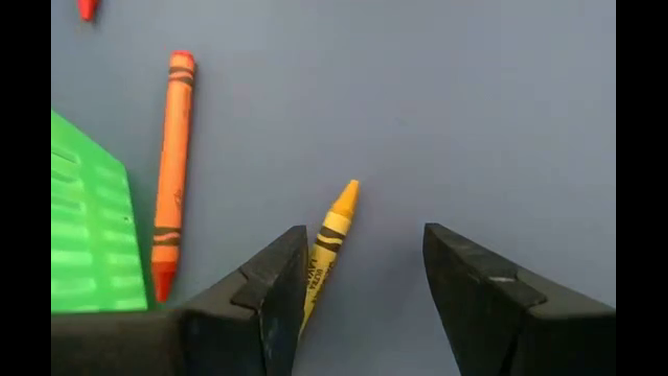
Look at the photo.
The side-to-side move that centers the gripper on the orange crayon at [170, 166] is 7.0 cm to the left.
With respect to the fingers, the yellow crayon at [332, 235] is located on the left.
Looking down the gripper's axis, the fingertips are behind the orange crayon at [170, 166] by 2.3 cm.
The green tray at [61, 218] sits 8.4 cm from the gripper's fingertips.
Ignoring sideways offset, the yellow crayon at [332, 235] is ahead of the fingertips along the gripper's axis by 0.6 cm.
